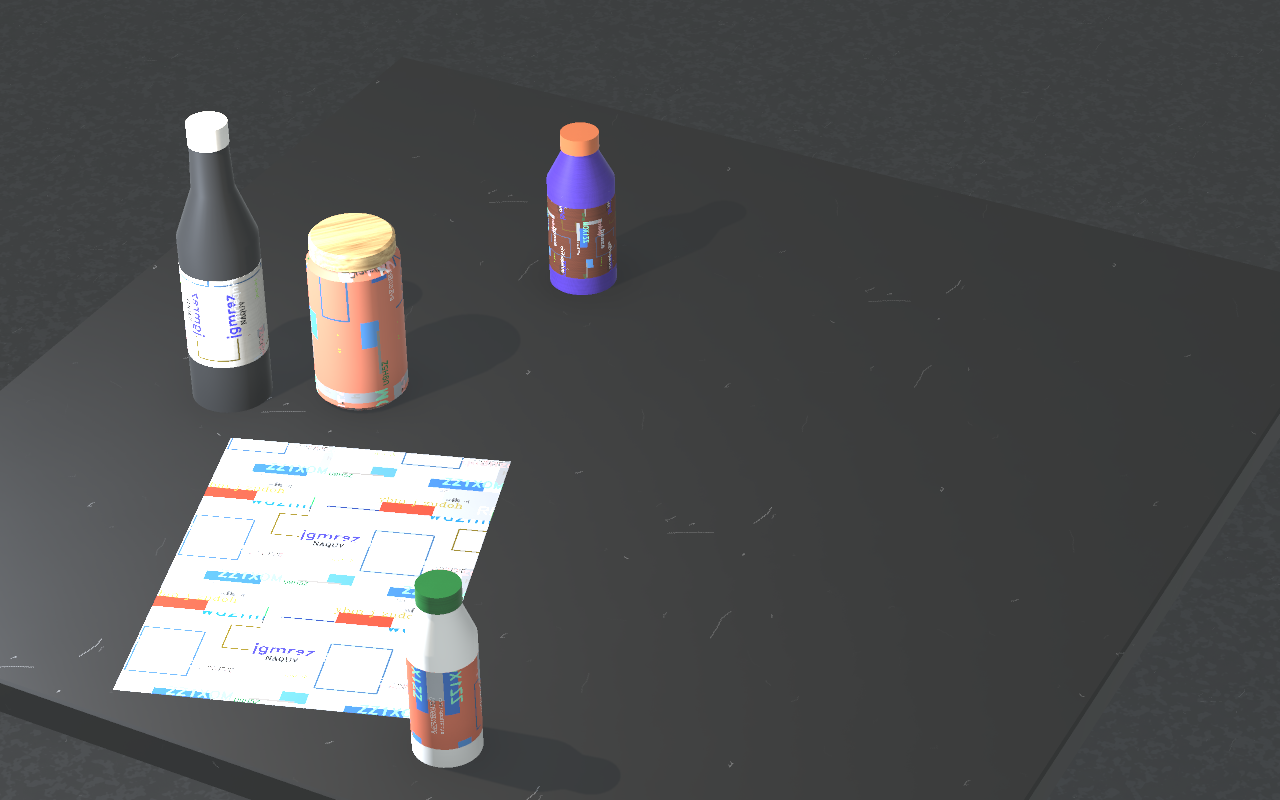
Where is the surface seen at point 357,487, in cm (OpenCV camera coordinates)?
(-20.3, 6.3, 245.7)

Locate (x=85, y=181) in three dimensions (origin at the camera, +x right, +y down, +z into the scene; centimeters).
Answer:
(-70.3, -27.7, 433.0)

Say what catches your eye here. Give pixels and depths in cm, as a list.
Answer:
- bottle (221, 278): 247.4 cm

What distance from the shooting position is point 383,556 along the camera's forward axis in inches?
94.02

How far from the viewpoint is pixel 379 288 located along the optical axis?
248.1 cm

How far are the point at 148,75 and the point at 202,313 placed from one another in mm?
2127

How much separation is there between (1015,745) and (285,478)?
0.587 m

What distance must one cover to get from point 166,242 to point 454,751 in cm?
210.7

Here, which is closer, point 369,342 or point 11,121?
point 369,342

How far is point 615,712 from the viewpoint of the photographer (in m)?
2.242

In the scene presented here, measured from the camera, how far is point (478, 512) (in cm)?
243.0

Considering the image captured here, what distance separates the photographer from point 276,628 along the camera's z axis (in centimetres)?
232.2

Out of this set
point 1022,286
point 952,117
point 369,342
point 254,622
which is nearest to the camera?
point 254,622

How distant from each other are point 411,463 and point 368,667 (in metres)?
0.237

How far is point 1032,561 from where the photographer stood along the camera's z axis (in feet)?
7.784

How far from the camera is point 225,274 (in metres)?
2.473

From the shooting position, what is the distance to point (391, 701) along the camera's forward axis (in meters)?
2.255
